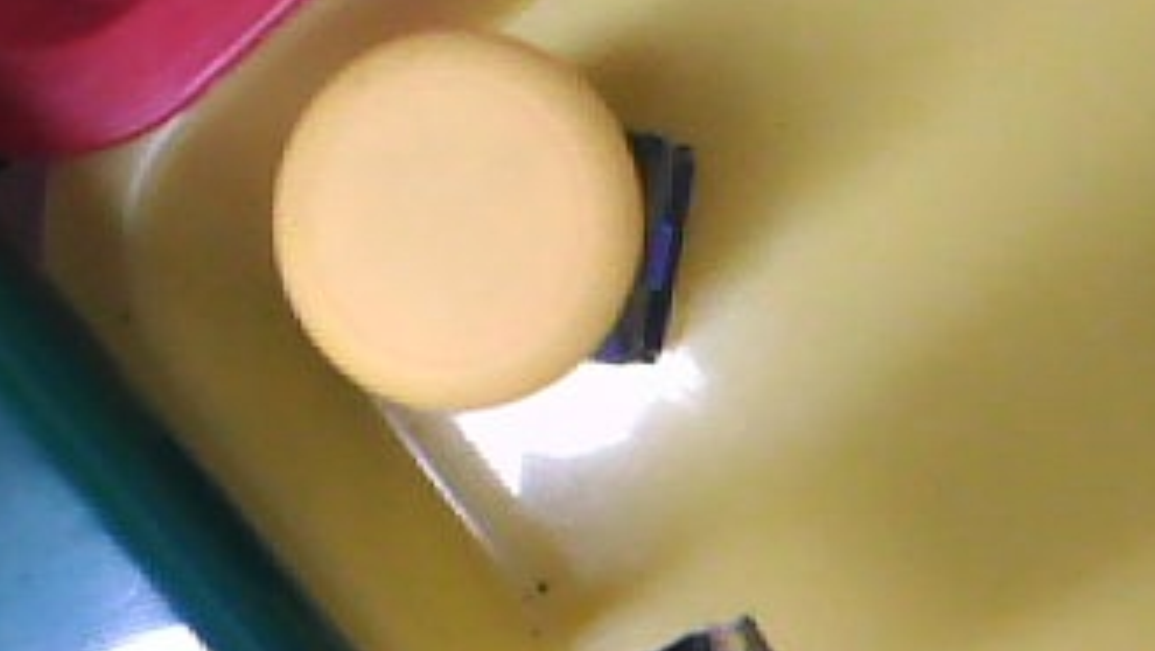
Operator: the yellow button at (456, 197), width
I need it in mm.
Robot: 39 millimetres
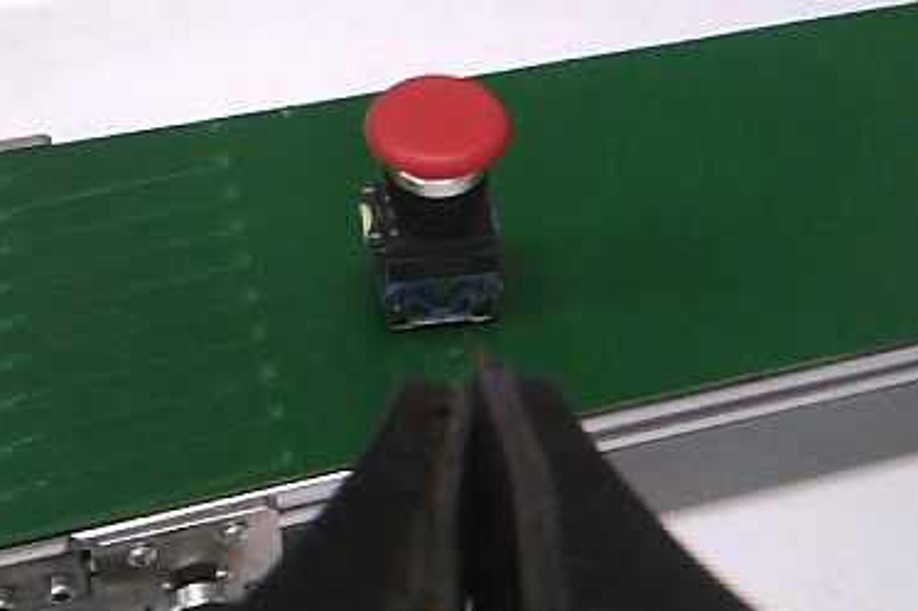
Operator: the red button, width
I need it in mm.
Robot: 38 millimetres
